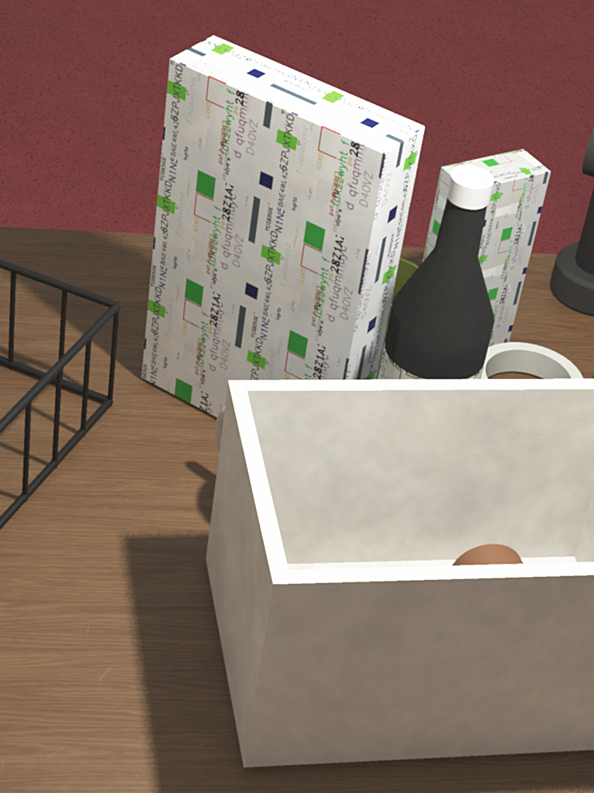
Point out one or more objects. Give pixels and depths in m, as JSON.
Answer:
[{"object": "box", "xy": [271, 227], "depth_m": 1.331}]

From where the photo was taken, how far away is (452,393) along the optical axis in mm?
1252

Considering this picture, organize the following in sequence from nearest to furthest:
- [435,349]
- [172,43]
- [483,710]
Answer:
[483,710] < [435,349] < [172,43]

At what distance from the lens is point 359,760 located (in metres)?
1.192

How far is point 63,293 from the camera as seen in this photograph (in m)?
1.415

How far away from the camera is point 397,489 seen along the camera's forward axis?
4.272 ft

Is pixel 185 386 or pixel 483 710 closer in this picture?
pixel 483 710

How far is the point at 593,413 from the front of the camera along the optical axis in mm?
1287

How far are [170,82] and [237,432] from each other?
295 mm

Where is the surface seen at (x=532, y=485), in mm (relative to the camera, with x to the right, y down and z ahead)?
(176, 67, 1323)

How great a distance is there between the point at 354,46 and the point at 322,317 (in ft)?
7.941

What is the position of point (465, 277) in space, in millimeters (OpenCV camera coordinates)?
(120, -84, 1256)

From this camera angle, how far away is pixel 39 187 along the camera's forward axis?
10.139 feet

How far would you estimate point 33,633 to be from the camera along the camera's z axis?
1.251 meters

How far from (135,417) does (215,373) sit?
77mm

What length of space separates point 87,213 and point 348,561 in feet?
5.925

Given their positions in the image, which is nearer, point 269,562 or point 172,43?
point 269,562

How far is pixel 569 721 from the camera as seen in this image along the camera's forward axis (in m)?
1.203
